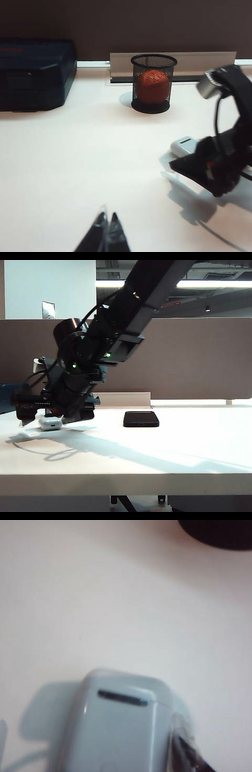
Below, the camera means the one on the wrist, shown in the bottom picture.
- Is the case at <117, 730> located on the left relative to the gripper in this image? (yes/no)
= no
